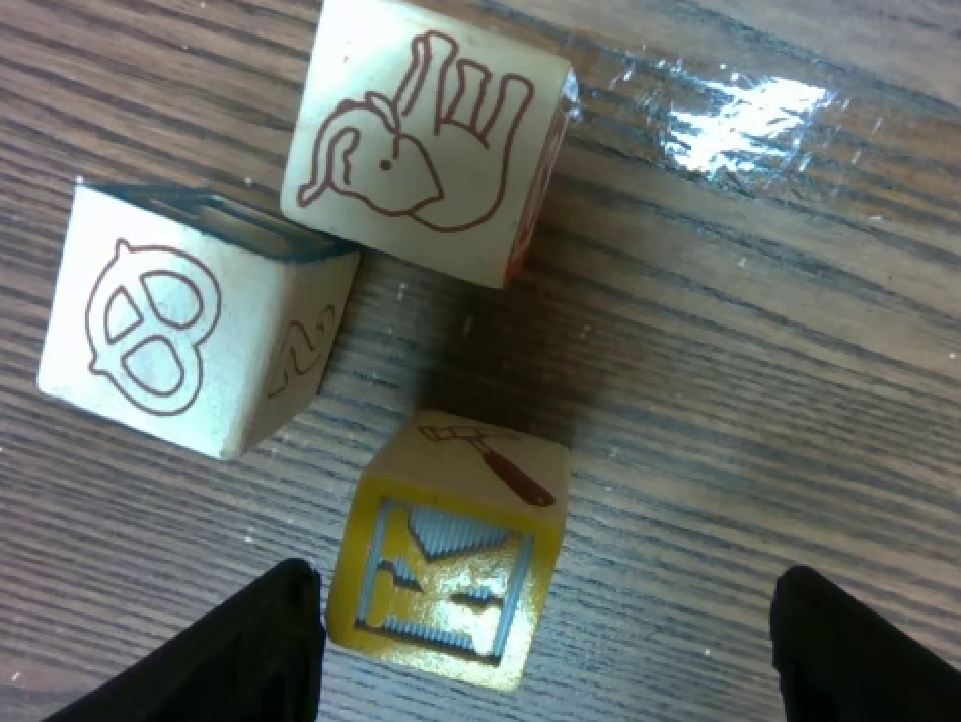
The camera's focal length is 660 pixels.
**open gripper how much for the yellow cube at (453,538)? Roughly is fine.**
3cm

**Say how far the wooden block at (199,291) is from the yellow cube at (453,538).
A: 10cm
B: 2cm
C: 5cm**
C: 5cm

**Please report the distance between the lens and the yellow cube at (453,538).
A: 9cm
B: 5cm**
A: 9cm

